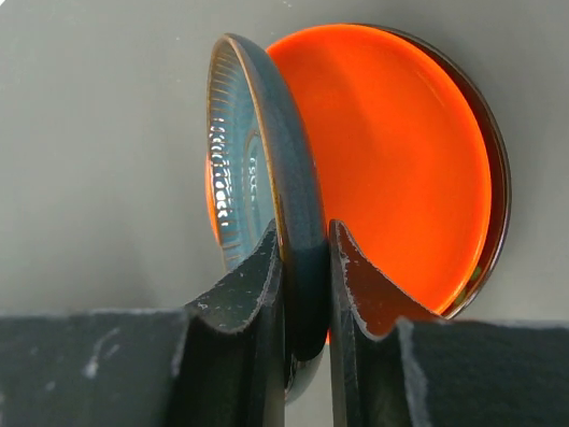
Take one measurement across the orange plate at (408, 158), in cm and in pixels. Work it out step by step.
Physical size ~ 13.0 cm
Edge pixels: (351, 24), (448, 306)
Apparent size = sqrt((448 - 351)**2 + (306 - 24)**2) = 298 px
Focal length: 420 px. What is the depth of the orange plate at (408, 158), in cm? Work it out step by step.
Depth = focal length * physical size / apparent size = 420 * 13.0 / 298 = 18.3 cm
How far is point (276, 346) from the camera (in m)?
0.077
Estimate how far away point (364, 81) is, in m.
0.201
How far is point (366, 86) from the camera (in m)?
0.201
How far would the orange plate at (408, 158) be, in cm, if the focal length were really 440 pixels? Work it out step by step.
Depth = focal length * physical size / apparent size = 440 * 13.0 / 298 = 19.2 cm
